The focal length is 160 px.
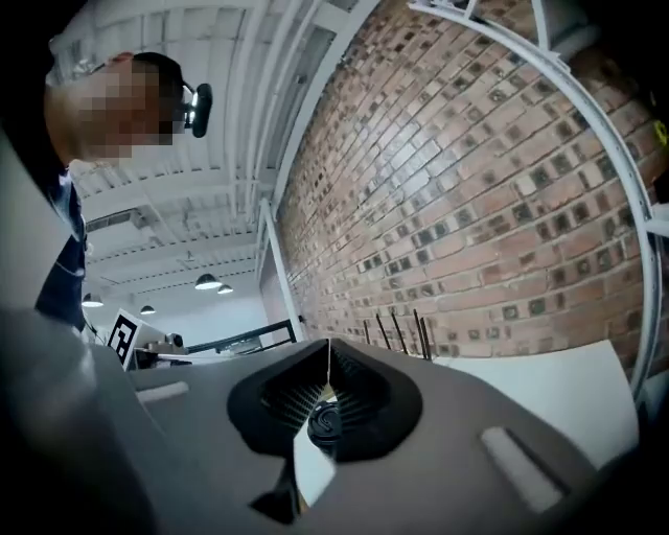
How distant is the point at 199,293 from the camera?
3.62 meters

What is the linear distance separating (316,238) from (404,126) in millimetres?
886

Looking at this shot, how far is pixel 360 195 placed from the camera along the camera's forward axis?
719 mm

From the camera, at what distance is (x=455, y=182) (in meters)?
0.37

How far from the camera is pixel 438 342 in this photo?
1.633ft

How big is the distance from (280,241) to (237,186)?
0.90m

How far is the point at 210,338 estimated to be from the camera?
345.7 cm

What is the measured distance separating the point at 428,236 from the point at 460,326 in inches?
12.99

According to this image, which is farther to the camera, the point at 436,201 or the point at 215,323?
the point at 215,323

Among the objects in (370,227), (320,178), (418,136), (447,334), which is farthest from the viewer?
(320,178)

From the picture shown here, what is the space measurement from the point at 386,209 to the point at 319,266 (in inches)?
28.55

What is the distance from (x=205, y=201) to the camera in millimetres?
1900

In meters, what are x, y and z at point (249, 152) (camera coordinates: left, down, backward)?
(0.787, -1.042, -1.191)

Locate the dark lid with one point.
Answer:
(325, 421)

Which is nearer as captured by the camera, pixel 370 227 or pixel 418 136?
pixel 418 136

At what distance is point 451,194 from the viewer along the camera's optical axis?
392 millimetres

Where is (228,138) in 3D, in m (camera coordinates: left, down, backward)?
(1.102, -1.309, -1.207)

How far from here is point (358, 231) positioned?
2.555ft
